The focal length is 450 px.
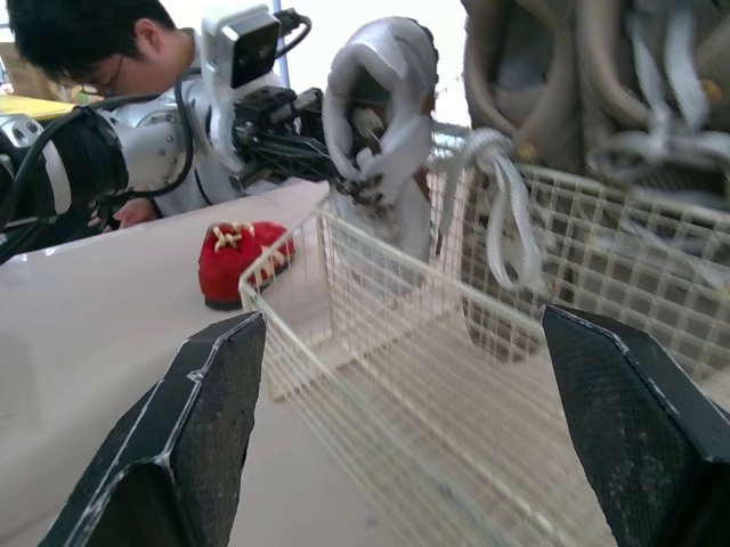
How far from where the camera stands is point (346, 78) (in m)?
0.226

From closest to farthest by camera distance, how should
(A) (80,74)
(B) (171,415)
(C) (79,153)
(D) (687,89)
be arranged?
1. (B) (171,415)
2. (D) (687,89)
3. (C) (79,153)
4. (A) (80,74)

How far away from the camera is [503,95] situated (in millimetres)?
235

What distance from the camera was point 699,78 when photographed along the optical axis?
152mm

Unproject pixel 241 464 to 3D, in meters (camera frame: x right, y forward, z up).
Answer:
(-0.023, 0.084, -0.035)

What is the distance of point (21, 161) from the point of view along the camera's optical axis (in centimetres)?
26.0

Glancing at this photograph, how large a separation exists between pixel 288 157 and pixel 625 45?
0.630 feet

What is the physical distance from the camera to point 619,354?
0.071 metres

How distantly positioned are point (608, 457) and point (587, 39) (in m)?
0.165

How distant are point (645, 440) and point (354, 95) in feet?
0.700

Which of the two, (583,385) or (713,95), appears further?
(713,95)

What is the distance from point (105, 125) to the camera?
30.0cm

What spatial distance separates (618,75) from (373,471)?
0.835ft

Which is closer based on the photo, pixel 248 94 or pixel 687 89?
pixel 687 89

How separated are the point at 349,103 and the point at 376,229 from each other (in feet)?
0.254

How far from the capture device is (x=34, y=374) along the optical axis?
380 mm

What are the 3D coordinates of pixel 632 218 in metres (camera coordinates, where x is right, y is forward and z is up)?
(0.126, 0.206, 0.028)

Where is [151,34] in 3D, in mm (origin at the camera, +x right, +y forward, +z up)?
(-371, 775, 425)

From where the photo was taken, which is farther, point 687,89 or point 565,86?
point 565,86

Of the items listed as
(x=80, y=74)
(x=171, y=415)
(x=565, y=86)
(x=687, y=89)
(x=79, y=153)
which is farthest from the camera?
(x=80, y=74)

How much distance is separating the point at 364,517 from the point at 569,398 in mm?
217

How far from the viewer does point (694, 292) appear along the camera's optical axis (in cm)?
19.1

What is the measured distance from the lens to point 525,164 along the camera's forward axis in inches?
9.13
